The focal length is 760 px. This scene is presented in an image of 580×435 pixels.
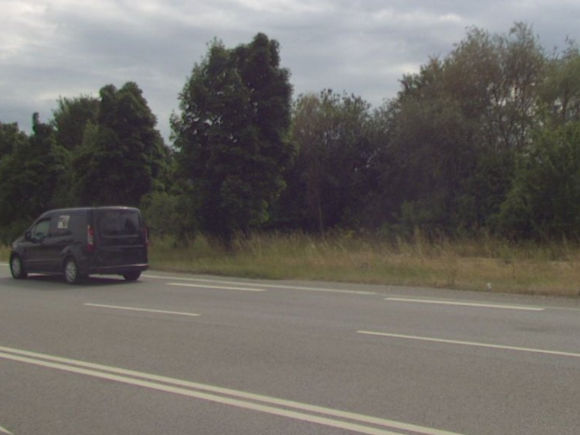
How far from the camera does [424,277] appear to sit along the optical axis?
1921 centimetres

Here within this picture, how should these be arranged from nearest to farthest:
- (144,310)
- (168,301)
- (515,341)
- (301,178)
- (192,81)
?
(515,341), (144,310), (168,301), (192,81), (301,178)

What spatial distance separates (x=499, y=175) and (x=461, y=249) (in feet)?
15.1

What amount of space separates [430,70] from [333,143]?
236 inches

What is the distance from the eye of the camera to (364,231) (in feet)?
117

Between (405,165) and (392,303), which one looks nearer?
(392,303)

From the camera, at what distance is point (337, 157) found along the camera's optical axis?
37783 millimetres

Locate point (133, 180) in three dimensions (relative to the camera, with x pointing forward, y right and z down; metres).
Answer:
(36.01, -7.41, -1.70)

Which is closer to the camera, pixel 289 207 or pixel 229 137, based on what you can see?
pixel 229 137

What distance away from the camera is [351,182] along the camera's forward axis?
3748 centimetres

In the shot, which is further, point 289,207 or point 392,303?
point 289,207

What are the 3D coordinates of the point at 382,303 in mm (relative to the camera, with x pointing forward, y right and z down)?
(13303, 1638, 1466)

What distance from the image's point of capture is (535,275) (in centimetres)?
1807

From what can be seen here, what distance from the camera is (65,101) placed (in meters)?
63.8

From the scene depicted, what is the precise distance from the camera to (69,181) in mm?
43984

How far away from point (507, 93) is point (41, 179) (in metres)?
27.1

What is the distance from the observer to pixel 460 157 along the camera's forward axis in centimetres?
3198

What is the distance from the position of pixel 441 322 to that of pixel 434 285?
18.3 feet

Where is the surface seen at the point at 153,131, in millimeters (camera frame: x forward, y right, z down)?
(37505, -6710, -4150)

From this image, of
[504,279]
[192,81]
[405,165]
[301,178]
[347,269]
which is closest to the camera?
[504,279]

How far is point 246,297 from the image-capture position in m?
14.9

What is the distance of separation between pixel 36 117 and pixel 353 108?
19771mm

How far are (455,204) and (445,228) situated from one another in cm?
109
